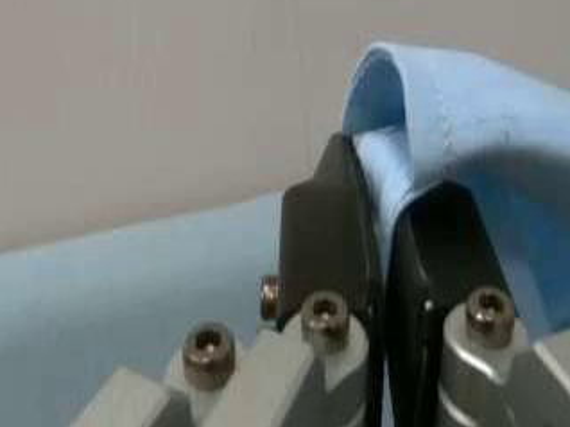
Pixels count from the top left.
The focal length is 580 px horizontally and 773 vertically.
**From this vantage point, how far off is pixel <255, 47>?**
approximately 68.6 cm

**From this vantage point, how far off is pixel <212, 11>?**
approximately 66.7 cm

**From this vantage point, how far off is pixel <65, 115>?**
approximately 67.7 cm

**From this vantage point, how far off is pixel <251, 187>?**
approximately 73.5 cm

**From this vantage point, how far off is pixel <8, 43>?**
approximately 64.5 cm

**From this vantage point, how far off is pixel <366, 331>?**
approximately 9.6 cm

